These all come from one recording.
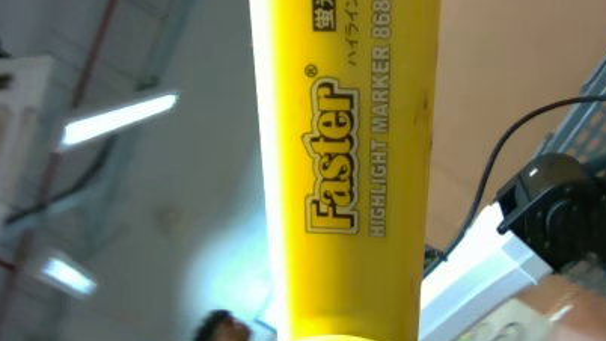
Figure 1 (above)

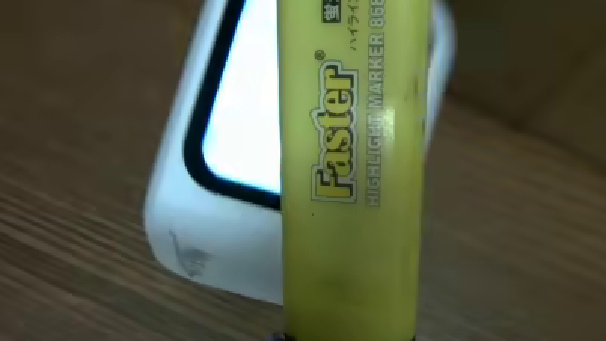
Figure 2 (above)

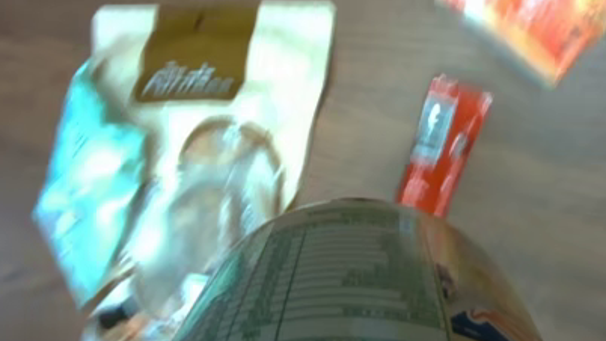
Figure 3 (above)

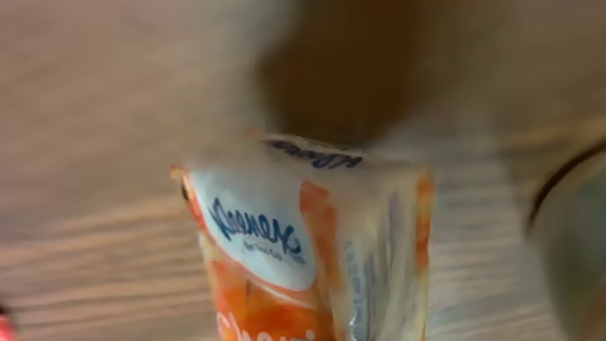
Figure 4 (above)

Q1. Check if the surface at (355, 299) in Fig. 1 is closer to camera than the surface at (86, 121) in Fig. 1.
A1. yes

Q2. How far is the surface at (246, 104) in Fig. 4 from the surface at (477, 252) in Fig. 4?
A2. The surface at (246, 104) in Fig. 4 and the surface at (477, 252) in Fig. 4 are 94mm apart.

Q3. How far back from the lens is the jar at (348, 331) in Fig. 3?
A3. The range from the camera to the jar at (348, 331) in Fig. 3 is 64mm.

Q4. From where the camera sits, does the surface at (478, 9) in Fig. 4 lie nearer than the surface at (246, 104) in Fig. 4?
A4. yes

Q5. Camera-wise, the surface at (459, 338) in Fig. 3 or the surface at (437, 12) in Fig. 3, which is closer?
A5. Between the surface at (459, 338) in Fig. 3 and the surface at (437, 12) in Fig. 3, the one that comes first in depth is the surface at (459, 338) in Fig. 3.

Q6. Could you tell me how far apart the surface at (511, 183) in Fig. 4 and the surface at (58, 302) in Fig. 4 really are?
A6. The surface at (511, 183) in Fig. 4 and the surface at (58, 302) in Fig. 4 are 183mm apart.

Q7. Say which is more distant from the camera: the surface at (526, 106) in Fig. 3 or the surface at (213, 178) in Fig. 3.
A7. Of the surface at (526, 106) in Fig. 3 and the surface at (213, 178) in Fig. 3, the more distant from the viewpoint is the surface at (213, 178) in Fig. 3.

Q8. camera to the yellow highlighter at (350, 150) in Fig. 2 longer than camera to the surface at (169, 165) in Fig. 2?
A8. no

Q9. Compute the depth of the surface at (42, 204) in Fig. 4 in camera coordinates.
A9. In camera coordinates, the surface at (42, 204) in Fig. 4 has a depth of 182mm.

